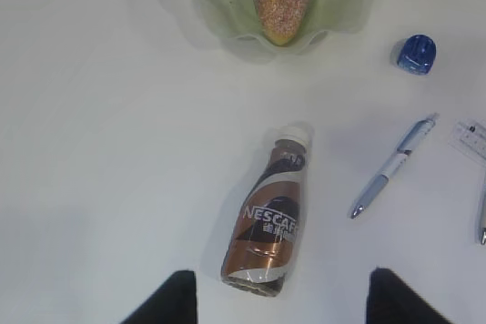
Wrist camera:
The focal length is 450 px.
- How much further along its pointing direction must the tool tip go to reach the level of the coffee bottle seen at x=268, y=220? Round it.
- approx. 26 cm
